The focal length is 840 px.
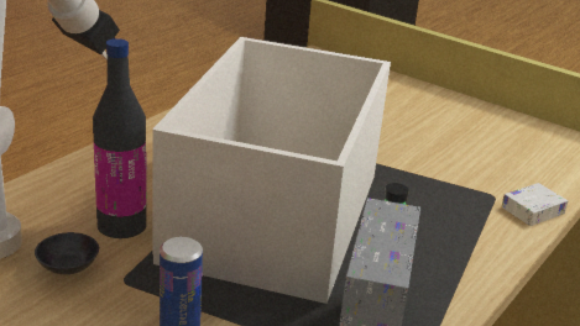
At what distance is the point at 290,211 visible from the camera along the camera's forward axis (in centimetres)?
111.9

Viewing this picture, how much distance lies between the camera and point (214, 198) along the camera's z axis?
3.741 feet

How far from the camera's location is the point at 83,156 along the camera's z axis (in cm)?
148.5

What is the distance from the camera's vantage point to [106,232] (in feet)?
4.174

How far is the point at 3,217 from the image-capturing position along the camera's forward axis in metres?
1.202

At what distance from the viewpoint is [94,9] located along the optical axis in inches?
54.01

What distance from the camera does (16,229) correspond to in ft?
3.988

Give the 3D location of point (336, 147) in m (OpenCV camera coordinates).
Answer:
(0.082, -0.027, 1.477)

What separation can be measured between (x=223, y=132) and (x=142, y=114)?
223mm

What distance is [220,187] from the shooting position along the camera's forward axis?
3.706ft

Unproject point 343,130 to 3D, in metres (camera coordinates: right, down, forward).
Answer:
(0.092, -0.057, 1.459)

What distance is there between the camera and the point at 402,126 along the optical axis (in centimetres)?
168.8

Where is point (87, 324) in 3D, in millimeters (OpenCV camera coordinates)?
(-265, 211, 1098)

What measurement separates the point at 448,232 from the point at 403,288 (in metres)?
0.511
